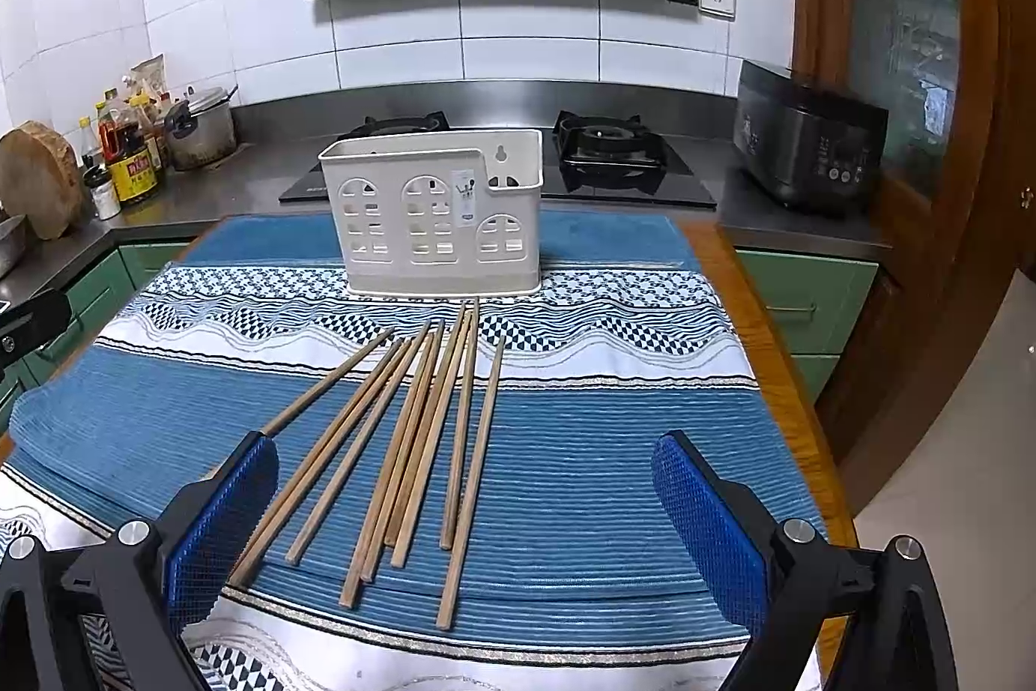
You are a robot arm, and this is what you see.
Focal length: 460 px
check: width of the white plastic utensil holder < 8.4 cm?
Nope
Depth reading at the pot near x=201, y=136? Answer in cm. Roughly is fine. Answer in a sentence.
The z-distance from the camera to the pot near x=201, y=136 is 100 cm.
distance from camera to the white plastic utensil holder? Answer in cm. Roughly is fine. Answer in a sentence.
The camera's distance to the white plastic utensil holder comes out to 39 cm.
